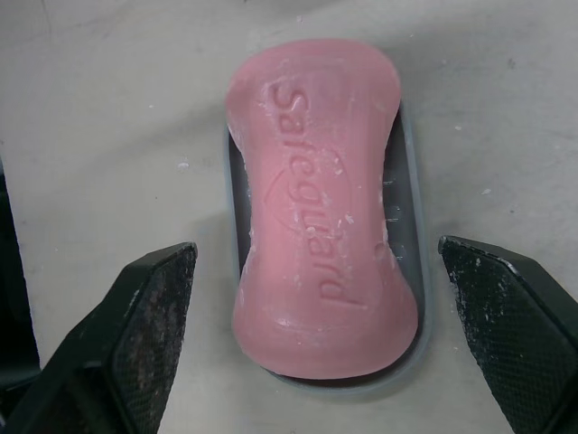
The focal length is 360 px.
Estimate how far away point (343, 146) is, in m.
0.085
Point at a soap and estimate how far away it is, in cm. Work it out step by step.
Location: (316, 245)
Opposite edges: (316, 41), (326, 379)
Span in the image = √((326 − 316)² + (379 − 41)²) = 338 px
True span ≈ 8.1 cm
Distance = focal length × true span / span in the image = 360 × 8.1 / 338 = 8.6 cm
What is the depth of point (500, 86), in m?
0.110
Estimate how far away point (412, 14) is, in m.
0.118
